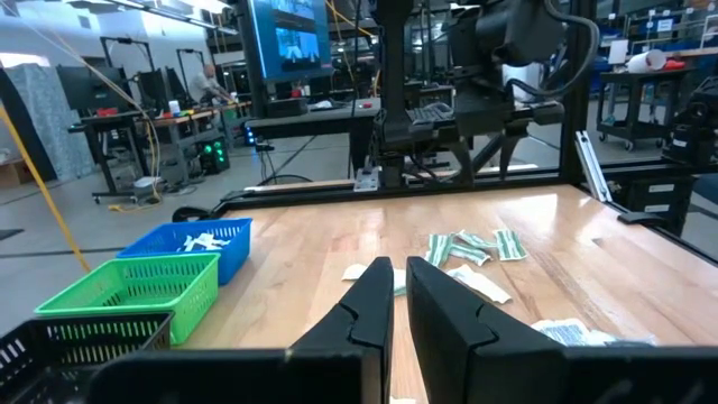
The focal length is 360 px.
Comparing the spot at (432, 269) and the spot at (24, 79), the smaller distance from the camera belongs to the spot at (432, 269).
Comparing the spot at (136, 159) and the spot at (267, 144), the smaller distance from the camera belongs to the spot at (267, 144).
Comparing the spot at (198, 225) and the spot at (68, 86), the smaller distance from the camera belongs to the spot at (198, 225).
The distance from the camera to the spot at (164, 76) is 13 feet.
